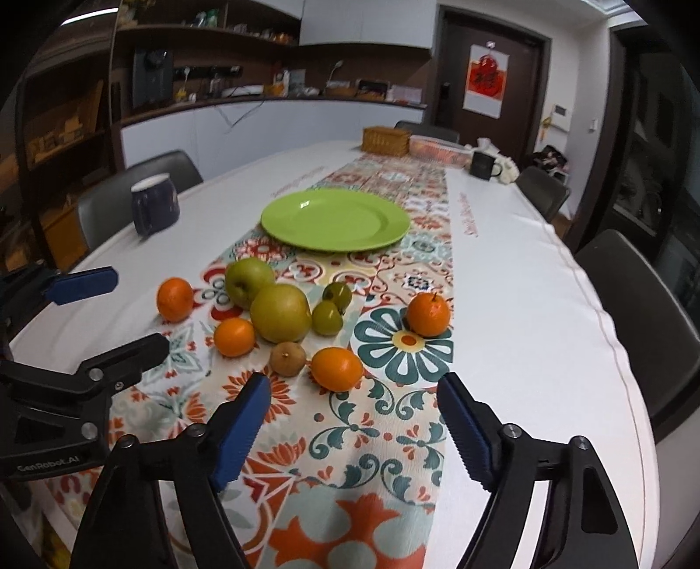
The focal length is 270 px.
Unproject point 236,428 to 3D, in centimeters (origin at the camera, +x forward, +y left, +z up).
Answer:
(7.6, 3.9, -4.2)

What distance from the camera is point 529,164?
66.59 inches

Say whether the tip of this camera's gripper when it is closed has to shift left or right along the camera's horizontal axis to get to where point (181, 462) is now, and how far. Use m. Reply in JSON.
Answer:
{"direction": "left", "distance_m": 0.051}

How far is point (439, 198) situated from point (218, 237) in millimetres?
463

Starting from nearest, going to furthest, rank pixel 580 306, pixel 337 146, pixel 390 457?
pixel 390 457, pixel 580 306, pixel 337 146

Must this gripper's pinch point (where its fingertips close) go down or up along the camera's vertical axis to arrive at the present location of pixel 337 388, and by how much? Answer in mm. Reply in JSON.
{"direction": "down", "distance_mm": 23}

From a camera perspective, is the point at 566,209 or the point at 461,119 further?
the point at 461,119

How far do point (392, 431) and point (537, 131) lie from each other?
2.480 metres

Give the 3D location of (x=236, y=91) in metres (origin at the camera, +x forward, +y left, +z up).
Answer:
(1.016, 0.628, 1.125)

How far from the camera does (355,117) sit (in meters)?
1.684

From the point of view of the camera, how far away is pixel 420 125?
3.989ft

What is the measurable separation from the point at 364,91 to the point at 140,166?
1.902m

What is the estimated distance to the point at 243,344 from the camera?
0.192 meters

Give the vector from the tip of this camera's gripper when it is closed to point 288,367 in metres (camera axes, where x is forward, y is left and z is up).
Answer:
(0.055, 0.048, -0.010)

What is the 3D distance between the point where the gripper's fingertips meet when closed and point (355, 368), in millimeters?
52

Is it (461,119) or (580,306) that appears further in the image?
(461,119)

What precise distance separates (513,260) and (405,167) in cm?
53.1

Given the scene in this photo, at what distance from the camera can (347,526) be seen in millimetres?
118

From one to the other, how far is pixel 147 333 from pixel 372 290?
241mm

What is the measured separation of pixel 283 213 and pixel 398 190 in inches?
11.40

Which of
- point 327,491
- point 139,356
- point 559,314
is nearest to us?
point 139,356

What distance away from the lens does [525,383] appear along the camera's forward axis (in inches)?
8.03

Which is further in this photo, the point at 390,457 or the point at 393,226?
the point at 393,226

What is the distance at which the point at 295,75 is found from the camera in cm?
172.8

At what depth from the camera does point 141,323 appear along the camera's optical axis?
0.216m

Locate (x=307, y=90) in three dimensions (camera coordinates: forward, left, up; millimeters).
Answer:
(1635, 367, 1669)

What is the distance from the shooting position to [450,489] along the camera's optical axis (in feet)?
0.452
